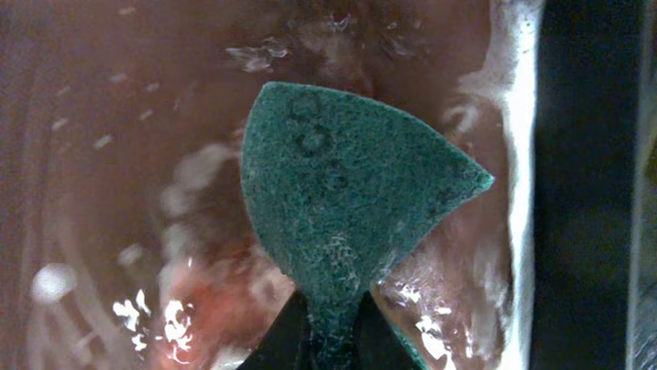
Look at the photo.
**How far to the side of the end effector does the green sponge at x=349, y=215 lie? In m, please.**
right: 0.005

